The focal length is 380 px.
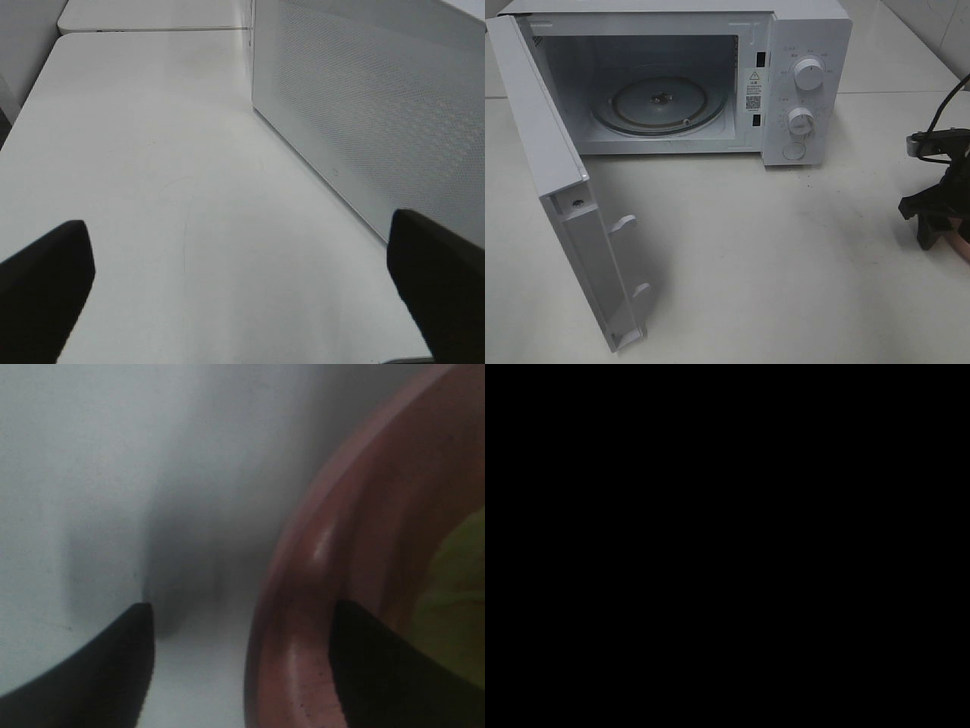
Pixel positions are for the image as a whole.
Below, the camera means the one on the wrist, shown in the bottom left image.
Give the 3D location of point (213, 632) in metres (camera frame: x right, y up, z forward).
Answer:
(-0.010, -0.035, 0.130)

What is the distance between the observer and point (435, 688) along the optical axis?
71mm

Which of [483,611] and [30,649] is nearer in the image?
[483,611]

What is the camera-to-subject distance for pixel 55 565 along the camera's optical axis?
4.76 inches

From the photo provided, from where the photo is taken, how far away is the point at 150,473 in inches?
4.48

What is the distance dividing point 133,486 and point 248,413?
41mm

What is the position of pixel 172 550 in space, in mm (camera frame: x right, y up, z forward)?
(-22, -6, 121)

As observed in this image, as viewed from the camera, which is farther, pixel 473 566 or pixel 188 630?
pixel 188 630

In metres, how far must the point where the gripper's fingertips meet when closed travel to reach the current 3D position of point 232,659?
0.019

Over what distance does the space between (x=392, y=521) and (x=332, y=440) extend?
2.9 centimetres

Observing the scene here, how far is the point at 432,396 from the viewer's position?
0.097 meters

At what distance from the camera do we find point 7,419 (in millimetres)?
108

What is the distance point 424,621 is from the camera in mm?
110

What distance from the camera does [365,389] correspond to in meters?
0.110

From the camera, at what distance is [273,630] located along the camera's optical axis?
0.378ft

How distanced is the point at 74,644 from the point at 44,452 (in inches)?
2.51

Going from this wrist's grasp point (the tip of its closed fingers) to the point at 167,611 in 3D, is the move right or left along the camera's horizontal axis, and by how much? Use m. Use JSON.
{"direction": "left", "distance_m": 0.025}

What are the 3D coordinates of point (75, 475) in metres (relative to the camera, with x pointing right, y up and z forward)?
(-0.049, 0.016, 0.113)

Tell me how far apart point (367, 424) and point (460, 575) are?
0.049m

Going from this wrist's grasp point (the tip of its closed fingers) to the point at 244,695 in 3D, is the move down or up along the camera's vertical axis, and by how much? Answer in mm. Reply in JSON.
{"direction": "down", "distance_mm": 28}

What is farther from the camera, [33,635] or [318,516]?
[33,635]

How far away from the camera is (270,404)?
0.110 metres

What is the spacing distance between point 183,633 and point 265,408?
0.255ft

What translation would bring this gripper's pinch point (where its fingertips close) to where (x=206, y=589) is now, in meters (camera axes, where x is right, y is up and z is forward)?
(-0.012, 0.012, 0.005)

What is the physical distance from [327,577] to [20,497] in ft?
0.308
